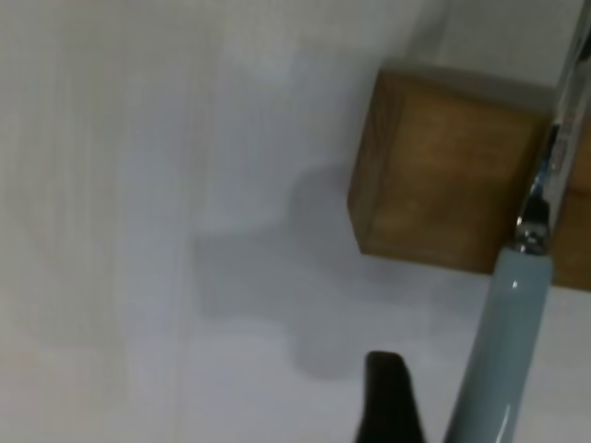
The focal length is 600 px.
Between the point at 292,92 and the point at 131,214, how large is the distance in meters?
0.05

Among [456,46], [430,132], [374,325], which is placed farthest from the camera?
[374,325]

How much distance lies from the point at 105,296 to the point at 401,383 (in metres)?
0.08

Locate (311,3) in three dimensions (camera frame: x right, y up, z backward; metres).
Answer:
(0.003, 0.046, -0.129)

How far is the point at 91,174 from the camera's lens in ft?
0.47

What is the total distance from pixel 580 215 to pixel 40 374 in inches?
5.41

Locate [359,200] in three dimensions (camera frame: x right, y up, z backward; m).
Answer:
(0.013, 0.004, -0.127)

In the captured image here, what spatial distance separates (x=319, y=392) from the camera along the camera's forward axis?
166 millimetres

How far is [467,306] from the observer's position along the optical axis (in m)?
0.16

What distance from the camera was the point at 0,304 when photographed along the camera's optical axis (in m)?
0.15

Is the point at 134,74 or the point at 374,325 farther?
the point at 374,325

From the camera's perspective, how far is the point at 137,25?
13.0cm

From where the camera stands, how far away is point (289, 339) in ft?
0.53

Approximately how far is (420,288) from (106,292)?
8.0 centimetres

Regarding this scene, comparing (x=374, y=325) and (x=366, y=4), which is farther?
(x=374, y=325)

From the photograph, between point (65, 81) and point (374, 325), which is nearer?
point (65, 81)

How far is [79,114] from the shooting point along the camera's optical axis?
137mm

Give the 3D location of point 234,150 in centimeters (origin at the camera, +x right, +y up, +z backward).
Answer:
(-1.4, 1.7, -14.1)

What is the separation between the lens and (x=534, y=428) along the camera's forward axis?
0.17 metres

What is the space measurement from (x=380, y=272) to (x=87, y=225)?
73 millimetres

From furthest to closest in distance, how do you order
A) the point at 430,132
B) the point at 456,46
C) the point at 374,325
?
1. the point at 374,325
2. the point at 456,46
3. the point at 430,132

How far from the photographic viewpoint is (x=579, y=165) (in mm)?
109

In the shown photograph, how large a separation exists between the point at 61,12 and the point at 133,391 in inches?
3.86
